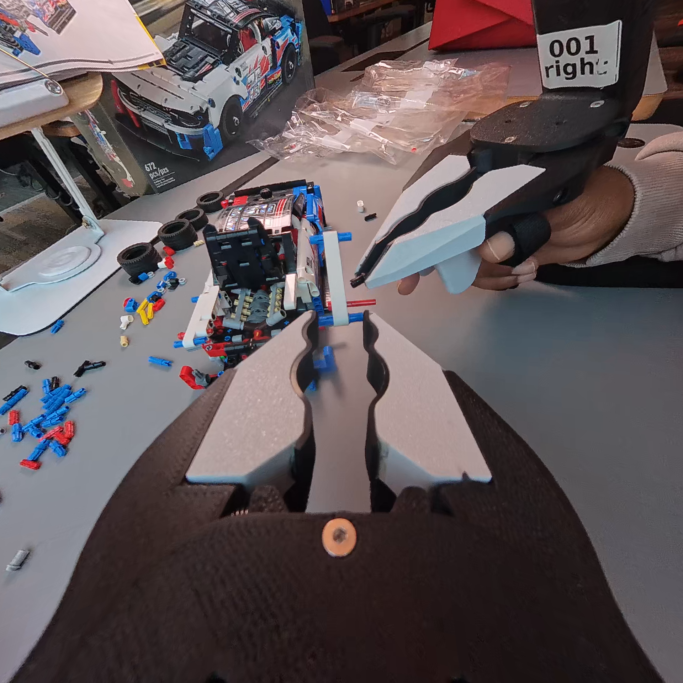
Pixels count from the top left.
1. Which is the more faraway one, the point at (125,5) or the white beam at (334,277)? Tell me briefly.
Looks like the point at (125,5).
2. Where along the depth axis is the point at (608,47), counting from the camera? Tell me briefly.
Depth: 5.4 inches.
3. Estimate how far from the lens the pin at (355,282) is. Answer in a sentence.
I'd estimate 6.3 inches.
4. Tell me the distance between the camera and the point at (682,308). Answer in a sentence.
Its depth is about 8.7 inches.
